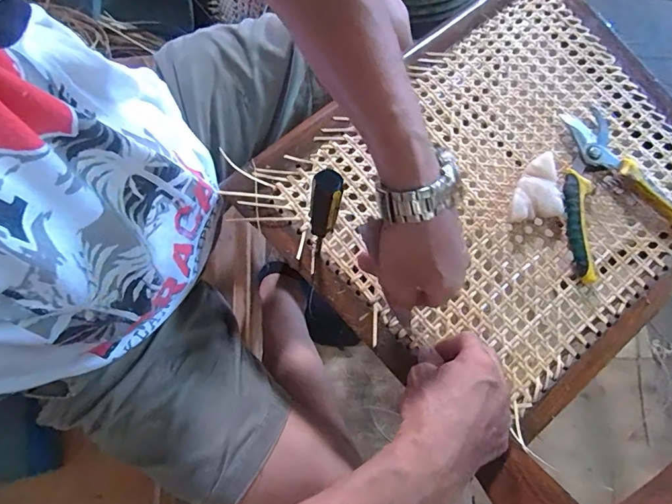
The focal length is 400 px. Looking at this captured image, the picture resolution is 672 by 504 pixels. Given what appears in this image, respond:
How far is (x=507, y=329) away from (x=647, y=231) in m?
0.18

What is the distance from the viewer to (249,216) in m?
0.44

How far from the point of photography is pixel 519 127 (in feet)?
1.44

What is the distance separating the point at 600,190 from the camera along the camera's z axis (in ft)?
1.35

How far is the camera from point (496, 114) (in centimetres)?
44.5

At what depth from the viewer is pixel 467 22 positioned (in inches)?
18.63

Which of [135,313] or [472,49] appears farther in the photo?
[472,49]

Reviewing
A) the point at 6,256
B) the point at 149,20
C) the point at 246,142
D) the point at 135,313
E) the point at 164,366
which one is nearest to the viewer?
the point at 6,256

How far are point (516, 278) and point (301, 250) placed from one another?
225 millimetres

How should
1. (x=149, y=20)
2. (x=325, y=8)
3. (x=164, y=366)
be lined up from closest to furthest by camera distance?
(x=325, y=8) → (x=164, y=366) → (x=149, y=20)

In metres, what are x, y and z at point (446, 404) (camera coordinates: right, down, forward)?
(0.079, 0.108, 0.281)

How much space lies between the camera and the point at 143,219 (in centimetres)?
34.7

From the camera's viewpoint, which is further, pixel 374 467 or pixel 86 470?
pixel 86 470

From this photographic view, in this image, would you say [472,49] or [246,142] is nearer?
[472,49]

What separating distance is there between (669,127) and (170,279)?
557mm

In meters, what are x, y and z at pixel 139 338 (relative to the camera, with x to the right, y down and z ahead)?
(-0.197, 0.087, 0.425)

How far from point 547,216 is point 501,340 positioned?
13.8 centimetres

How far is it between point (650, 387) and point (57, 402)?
975 millimetres

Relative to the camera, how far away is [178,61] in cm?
49.8

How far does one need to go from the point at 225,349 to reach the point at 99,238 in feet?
0.70

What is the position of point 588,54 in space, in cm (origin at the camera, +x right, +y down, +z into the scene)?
(29.7, -23.2, 45.2)

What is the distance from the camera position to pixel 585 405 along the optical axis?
2.475ft

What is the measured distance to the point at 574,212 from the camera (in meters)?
0.39
